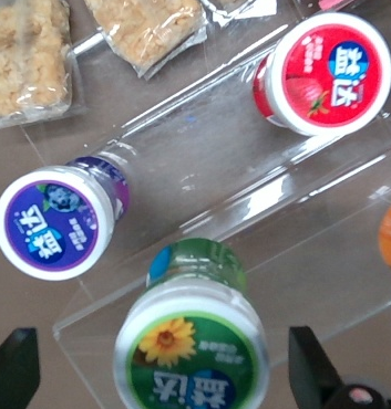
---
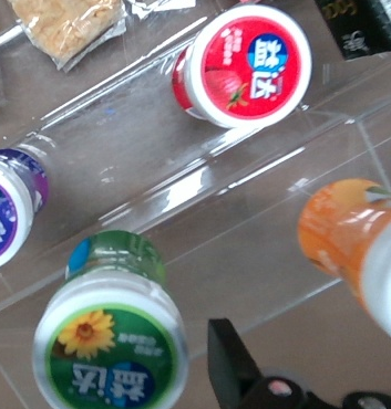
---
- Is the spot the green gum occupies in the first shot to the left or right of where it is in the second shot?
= right
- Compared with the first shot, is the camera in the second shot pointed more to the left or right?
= right
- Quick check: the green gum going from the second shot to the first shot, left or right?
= right
